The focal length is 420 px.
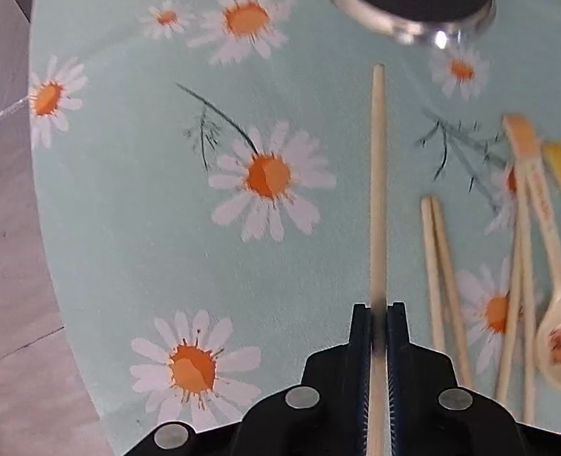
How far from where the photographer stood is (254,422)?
7.7 centimetres

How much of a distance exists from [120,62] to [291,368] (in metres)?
0.20

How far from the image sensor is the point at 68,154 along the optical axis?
220 millimetres

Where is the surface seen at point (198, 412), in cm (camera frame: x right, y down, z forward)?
(-4.2, 8.4, 18.0)

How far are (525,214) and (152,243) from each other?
18.9 cm

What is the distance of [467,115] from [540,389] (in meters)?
0.15

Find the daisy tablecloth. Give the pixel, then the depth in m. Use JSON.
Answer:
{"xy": [141, 97], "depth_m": 0.226}

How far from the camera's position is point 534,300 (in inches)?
7.18

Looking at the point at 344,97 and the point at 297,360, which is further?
the point at 344,97

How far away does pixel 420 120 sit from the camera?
0.21 m

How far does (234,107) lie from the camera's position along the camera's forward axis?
0.724 ft

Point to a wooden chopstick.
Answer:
(377, 179)

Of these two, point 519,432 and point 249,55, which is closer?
point 519,432

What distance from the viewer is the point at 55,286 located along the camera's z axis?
199 millimetres

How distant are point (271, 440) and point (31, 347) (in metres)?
1.31

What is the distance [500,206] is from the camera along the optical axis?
0.20 m

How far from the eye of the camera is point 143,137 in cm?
21.9

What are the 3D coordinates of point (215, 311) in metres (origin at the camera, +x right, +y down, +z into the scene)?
(-0.031, 0.038, 0.192)
